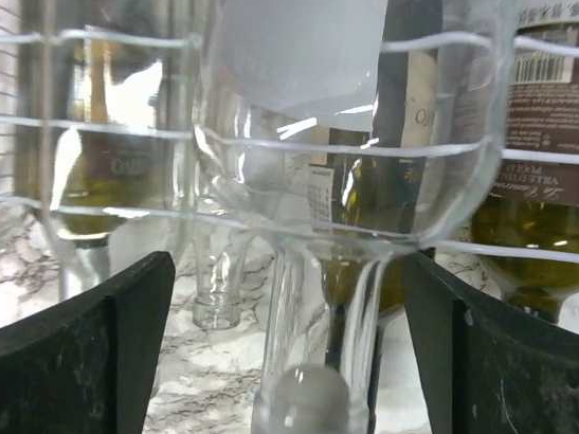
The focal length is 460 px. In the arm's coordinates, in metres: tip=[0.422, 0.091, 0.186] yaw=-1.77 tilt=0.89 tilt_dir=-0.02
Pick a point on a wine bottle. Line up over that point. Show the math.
Wine bottle: pixel (379, 185)
Going straight down, the gripper lands at: (352, 232)
Gap right in the image: about 0.025 m
Gap up in the image: about 0.027 m
Image right, in the arm's axes = (cos(yaw), sin(yaw)) = (cos(-1.77), sin(-1.77)) = (-0.198, -0.980)
Image up, in the arm's axes = (-sin(yaw), cos(yaw)) = (0.980, -0.198)
Move = gap right * image right + gap up * image up = 0.025 * (-0.198, -0.980) + 0.027 * (0.980, -0.198) = (0.022, -0.030) m
Goal = tip + move = (0.422, 0.091) + (0.022, -0.030) = (0.444, 0.061) m
Distance to move = sqrt(0.022^2 + (-0.030)^2) = 0.037 m
Lined up to begin with (within 0.02 m)? 0.037 >= 0.02, so no
